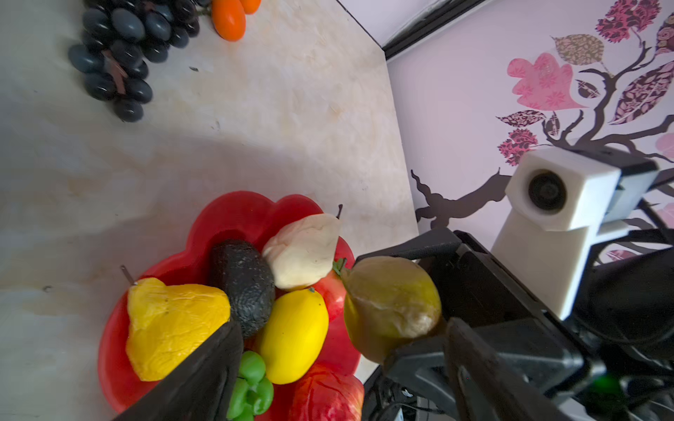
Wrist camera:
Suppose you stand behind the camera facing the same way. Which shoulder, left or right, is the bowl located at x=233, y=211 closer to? left
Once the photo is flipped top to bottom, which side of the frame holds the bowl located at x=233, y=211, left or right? left
